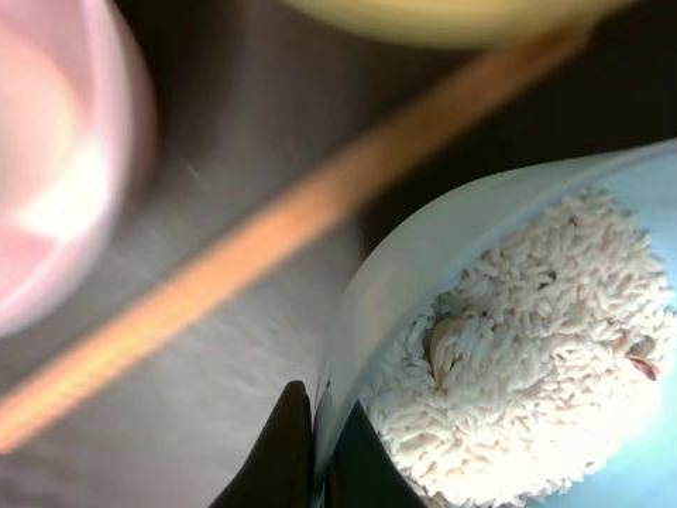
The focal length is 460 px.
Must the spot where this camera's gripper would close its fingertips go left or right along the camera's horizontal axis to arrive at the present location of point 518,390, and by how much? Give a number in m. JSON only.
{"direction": "right", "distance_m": 0.065}

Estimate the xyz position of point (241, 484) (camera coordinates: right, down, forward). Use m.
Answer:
(-0.012, 0.029, 0.057)

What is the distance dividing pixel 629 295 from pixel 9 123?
20.7 centimetres

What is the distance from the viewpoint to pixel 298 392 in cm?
8.6

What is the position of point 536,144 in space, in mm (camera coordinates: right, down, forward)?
(61, -34, 144)

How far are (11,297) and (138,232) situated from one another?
0.054 meters

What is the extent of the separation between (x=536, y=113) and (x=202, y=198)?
10.8cm

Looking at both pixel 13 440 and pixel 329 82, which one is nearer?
pixel 329 82

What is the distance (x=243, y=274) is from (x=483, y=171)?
0.276ft

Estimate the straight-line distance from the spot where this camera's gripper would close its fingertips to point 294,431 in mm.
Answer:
25

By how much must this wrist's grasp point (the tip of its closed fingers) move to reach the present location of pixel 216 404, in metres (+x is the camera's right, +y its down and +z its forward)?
(-0.038, 0.020, 0.070)

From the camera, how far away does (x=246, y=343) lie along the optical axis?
15.9cm

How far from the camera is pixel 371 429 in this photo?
7.2 centimetres

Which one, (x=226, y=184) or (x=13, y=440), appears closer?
(x=226, y=184)

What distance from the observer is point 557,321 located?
15.2cm

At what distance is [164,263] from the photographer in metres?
0.153

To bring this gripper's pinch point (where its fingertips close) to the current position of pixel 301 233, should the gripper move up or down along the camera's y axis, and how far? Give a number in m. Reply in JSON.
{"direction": "up", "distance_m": 0.041}

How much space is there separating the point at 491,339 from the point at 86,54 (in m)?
0.157

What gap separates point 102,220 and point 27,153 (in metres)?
0.032

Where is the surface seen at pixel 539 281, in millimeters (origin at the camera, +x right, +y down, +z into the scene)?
(64, 9, 151)

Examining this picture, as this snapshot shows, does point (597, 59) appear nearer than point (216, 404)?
Yes

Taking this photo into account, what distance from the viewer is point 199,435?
0.167 metres

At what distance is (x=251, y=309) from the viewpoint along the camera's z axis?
0.156 metres

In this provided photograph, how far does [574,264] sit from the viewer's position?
0.493ft

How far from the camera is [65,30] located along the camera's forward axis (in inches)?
5.31
